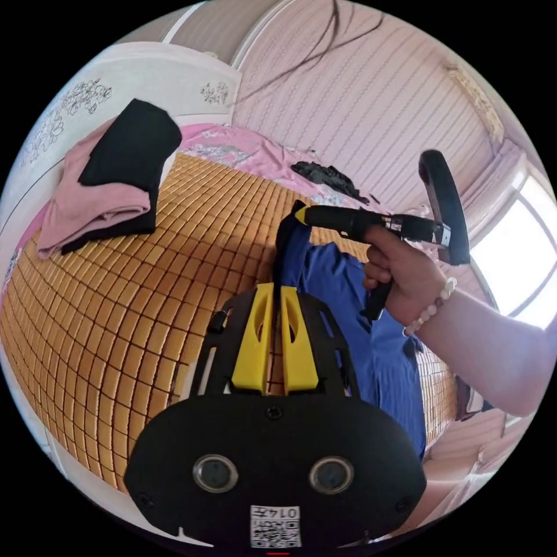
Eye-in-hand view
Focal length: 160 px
what is distance of pixel 313,370 to the camera
Roughly is fine.
around 0.07 m
What is the depth value of pixel 356,346? Roughly is fine.
around 0.33 m
If you measured straight from pixel 188,315 to pixel 313,370 with a ruler, what would you get? Roughly is fine.
around 0.23 m
